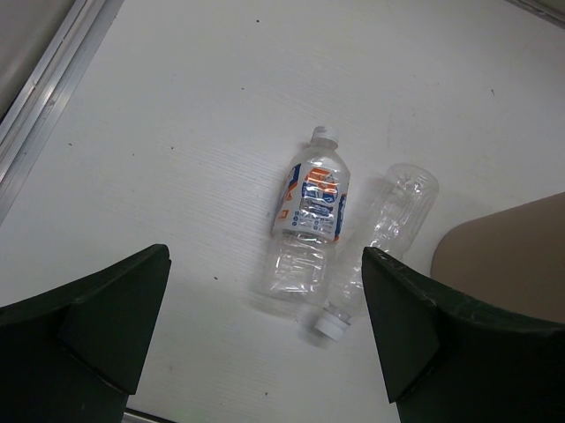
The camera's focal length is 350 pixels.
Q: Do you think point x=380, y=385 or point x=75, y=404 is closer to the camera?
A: point x=75, y=404
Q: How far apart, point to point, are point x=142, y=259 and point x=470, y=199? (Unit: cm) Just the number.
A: 46
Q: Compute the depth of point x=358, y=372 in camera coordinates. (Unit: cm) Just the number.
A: 39
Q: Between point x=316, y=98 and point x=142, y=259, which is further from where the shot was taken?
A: point x=316, y=98
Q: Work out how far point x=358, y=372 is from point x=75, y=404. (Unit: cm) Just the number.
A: 36
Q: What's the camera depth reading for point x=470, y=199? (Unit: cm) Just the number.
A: 46
